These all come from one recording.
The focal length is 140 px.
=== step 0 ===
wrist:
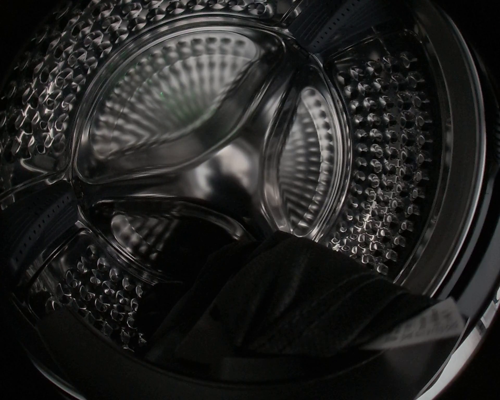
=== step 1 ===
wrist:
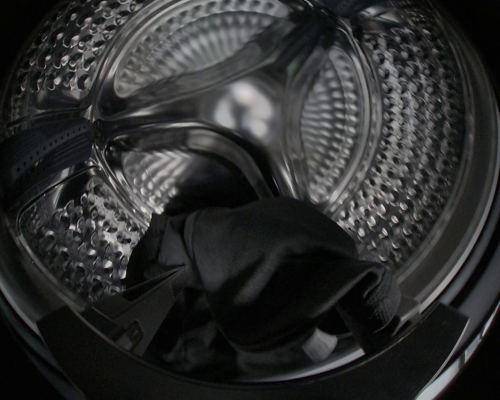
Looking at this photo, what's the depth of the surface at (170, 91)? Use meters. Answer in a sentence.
From the viewpoint of this photo, the surface at (170, 91) is 0.125 m away.
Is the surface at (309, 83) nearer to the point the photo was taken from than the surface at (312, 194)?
yes
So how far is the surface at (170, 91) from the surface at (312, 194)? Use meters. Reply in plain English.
Straight-line distance, the surface at (170, 91) to the surface at (312, 194): 0.279 m.
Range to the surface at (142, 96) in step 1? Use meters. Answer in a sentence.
The surface at (142, 96) in step 1 appears at a camera distance of 0.126 m.
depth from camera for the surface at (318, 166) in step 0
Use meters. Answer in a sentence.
Seen from the camera, the surface at (318, 166) in step 0 lies at a depth of 0.246 m.
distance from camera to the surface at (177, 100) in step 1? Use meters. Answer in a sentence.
From where the picture was taken, the surface at (177, 100) in step 1 is about 0.127 m away.
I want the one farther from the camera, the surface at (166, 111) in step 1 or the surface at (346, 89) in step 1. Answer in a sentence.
Looking at the surface at (166, 111) in step 1 and the surface at (346, 89) in step 1, the one further back is the surface at (346, 89) in step 1.
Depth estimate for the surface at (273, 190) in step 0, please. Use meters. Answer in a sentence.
The surface at (273, 190) in step 0 lies at roughly 0.198 m from the camera.
